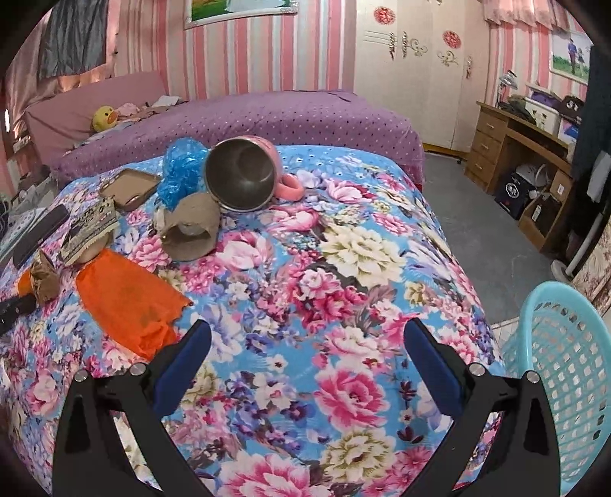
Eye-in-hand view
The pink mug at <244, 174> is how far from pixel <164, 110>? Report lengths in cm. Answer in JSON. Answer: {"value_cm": 224.3}
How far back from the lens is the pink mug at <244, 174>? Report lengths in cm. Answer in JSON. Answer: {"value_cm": 25.8}
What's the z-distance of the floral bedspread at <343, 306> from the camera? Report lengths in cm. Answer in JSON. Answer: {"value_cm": 15.2}
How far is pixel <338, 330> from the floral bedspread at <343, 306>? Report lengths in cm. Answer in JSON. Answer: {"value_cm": 1.8}
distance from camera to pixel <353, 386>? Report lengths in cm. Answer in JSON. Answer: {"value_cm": 11.0}
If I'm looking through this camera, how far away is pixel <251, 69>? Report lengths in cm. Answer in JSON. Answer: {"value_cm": 203.8}
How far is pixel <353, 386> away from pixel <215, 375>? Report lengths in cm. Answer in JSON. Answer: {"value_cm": 7.7}
